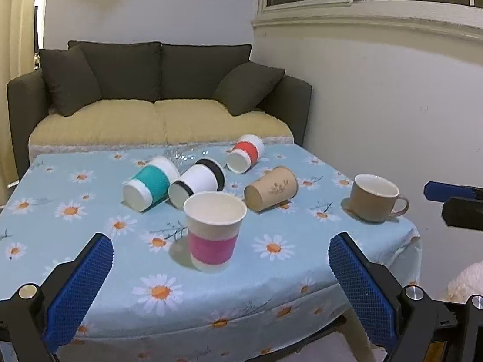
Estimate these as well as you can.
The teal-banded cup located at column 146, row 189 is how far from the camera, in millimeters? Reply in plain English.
Estimated at 435mm.
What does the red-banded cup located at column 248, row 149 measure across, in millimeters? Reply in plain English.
The red-banded cup located at column 248, row 149: about 65mm.
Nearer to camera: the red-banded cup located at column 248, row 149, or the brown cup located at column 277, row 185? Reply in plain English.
The brown cup is nearer the lens.
